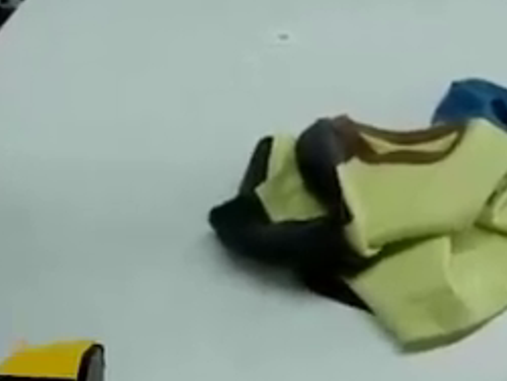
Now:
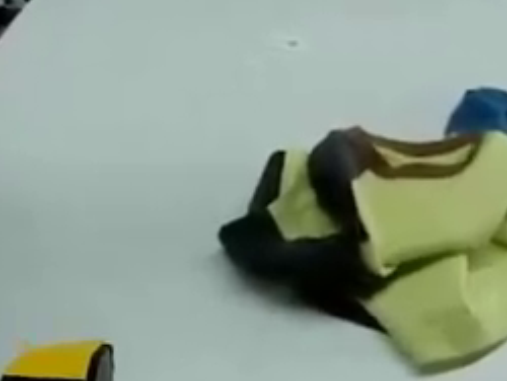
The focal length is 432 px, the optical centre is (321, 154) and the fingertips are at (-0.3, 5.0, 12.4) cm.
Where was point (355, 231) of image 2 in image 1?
[341, 213]
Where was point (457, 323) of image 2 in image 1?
[441, 302]
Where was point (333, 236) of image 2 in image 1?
[319, 218]
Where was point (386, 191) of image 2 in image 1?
[371, 176]
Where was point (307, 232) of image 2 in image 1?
[293, 214]
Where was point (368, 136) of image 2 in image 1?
[354, 125]
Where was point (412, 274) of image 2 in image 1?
[396, 255]
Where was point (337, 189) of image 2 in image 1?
[323, 174]
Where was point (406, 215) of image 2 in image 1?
[391, 199]
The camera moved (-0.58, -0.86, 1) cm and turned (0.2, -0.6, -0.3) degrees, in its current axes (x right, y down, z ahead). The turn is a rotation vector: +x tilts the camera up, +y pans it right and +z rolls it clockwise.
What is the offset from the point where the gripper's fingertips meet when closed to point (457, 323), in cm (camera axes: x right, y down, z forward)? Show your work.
Same point in image 1: (441, 302)
Lens distortion: too large to triangulate
Depth by eye ~ 23.2 cm
Right of the camera ~ 8.0 cm
Down from the camera ~ 10.0 cm
Offset = (right, down, depth) - fingertips = (8.0, 10.0, 23.2) - (-0.3, 5.0, 12.4) = (8.3, 5.0, 10.8) cm
Would closing now pinch that exact spot? no
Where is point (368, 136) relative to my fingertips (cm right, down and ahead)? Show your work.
Same point in image 1: (354, 125)
Lens distortion: small
Without the rotation = (354, 125) rotated by (-0.2, 0.6, 0.3) degrees = (359, 127)
Shift in x = 359 - 368 = -9 px, too small to triangulate
Depth by eye ~ 36.1 cm
Right of the camera = (x - centre x) * depth / focal length = (368 - 321) * 36.1 / 432 = 3.9 cm
Down from the camera = (y - centre y) * depth / focal length = (136 - 154) * 36.1 / 432 = -1.5 cm
Offset = (right, down, depth) - fingertips = (3.9, -1.5, 36.1) - (-0.3, 5.0, 12.4) = (4.2, -6.5, 23.7) cm
Would closing now pinch that exact spot? no
